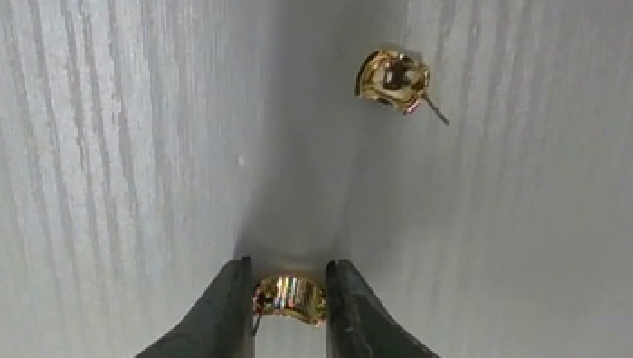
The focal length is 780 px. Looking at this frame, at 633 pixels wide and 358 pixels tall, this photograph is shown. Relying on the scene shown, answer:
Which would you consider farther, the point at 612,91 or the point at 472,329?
the point at 472,329

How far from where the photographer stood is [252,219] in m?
0.15

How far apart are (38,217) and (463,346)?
0.287 feet

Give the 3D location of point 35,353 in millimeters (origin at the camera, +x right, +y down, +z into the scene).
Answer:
(-58, 36, 160)

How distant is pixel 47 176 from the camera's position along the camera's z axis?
14.3cm

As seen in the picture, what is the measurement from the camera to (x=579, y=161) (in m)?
0.14

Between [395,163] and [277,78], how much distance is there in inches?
1.04

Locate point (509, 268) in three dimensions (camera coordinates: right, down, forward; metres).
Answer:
(0.037, 0.017, 0.151)

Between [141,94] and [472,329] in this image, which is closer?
[141,94]

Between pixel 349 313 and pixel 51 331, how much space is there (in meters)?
0.08

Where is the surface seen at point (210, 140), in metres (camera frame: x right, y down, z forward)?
(-0.019, -0.007, 0.140)

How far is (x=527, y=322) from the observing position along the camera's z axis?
0.513 feet

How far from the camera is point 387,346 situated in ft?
0.32

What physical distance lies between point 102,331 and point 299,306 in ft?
0.13

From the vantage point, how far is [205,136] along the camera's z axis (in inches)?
5.51

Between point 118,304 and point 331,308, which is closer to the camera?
point 331,308

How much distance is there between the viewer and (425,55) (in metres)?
0.13

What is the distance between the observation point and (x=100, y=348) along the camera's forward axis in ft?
0.52

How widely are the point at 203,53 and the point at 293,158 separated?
0.03m

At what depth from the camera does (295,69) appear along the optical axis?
0.14 meters
